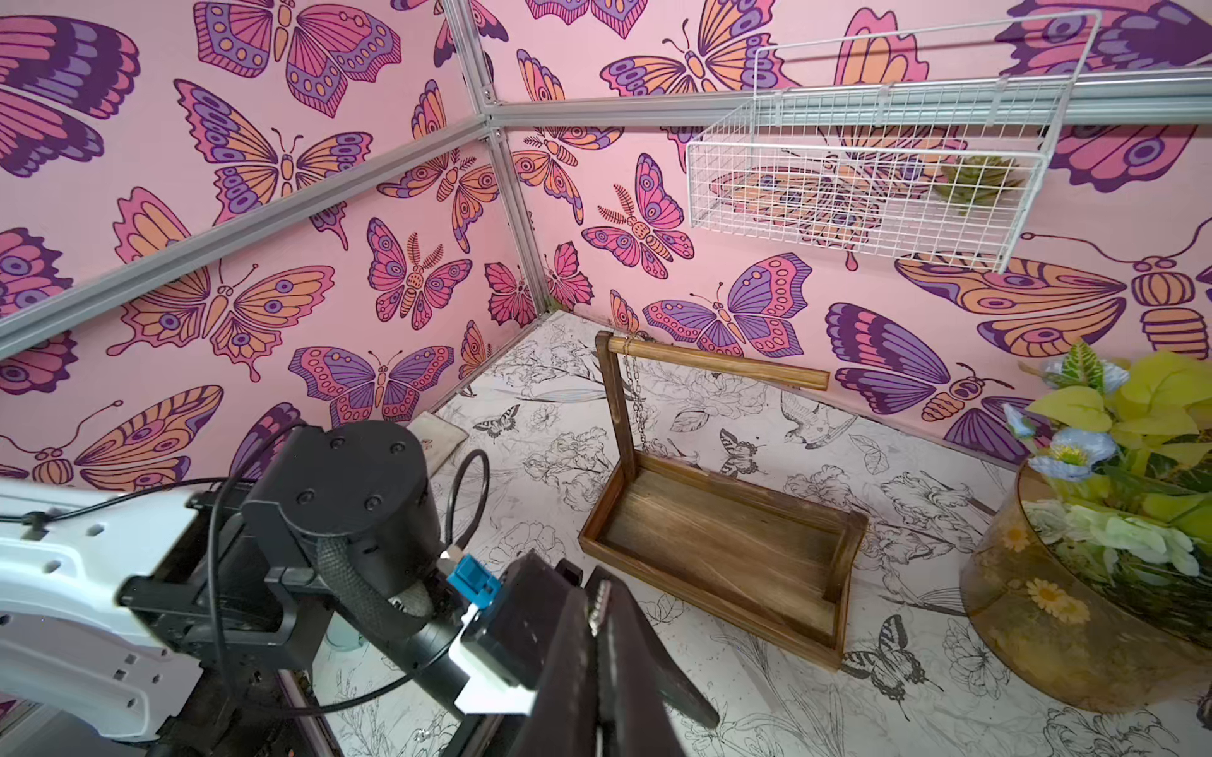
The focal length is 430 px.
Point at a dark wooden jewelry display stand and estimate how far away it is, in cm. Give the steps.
Location: (721, 551)
Edge pixels: (609, 480), (865, 527)
Size in pixels = sqrt((865 - 609)^2 + (527 - 480)^2) = 260 px
Actual size: about 31.8 cm
Depth = focal length * actual size / size in pixels = 430 * 31.8 / 260 = 52.6 cm
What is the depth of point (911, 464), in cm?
57.2
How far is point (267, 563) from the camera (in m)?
0.21
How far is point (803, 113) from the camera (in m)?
0.47
